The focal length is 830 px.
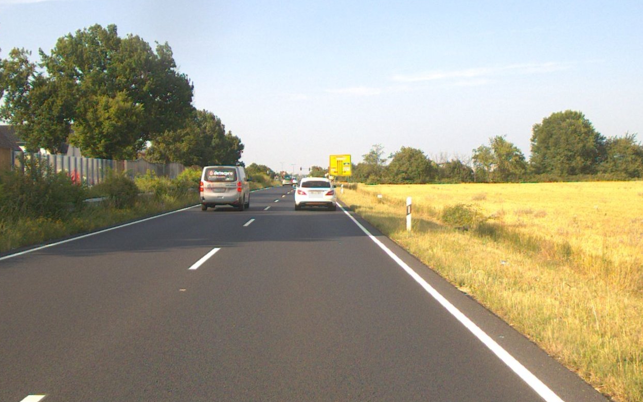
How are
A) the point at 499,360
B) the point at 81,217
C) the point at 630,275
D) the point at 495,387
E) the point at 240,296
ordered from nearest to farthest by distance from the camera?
the point at 495,387
the point at 499,360
the point at 240,296
the point at 630,275
the point at 81,217

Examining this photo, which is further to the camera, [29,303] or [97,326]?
[29,303]

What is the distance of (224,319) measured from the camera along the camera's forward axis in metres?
9.12

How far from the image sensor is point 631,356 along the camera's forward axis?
23.5 ft

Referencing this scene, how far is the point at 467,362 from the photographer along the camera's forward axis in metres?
7.08

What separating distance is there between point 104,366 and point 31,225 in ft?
40.0

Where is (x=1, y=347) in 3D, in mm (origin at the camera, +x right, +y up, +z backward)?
(-2889, -1253, -7538)

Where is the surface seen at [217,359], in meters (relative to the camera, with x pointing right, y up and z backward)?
(-0.89, -1.29, -7.15)

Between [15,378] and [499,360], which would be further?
[499,360]

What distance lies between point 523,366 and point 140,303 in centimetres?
500

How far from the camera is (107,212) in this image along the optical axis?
2581 cm

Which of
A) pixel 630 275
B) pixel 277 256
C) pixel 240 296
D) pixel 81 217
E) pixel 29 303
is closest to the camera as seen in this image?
pixel 29 303

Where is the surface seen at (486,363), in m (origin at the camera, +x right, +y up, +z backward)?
(1.39, -1.30, -7.02)

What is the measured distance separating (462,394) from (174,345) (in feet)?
9.63

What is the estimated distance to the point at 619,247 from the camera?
21.5 m

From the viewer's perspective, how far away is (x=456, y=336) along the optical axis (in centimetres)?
819

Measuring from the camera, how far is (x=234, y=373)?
669 centimetres

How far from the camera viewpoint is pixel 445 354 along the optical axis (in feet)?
24.1

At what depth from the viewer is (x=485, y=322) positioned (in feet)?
29.5

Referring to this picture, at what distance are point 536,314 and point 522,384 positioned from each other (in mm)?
2773

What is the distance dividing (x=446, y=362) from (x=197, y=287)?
17.4ft

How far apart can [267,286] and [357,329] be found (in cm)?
323

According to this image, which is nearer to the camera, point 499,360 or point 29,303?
point 499,360
